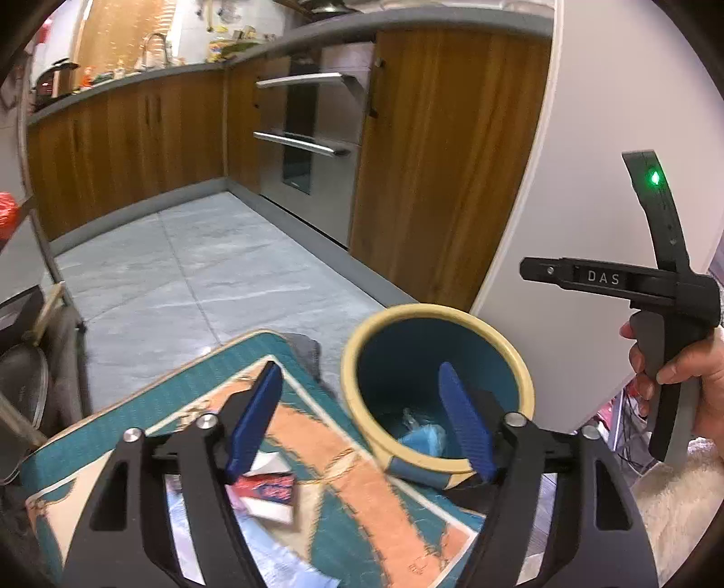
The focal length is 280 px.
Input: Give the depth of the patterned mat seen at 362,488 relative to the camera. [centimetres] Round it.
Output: 23 centimetres
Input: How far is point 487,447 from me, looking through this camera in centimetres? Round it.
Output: 7 centimetres
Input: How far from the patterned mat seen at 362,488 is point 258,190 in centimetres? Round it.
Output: 121 centimetres
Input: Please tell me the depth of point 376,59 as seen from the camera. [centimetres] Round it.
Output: 47 centimetres
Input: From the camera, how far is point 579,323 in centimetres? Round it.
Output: 31 centimetres
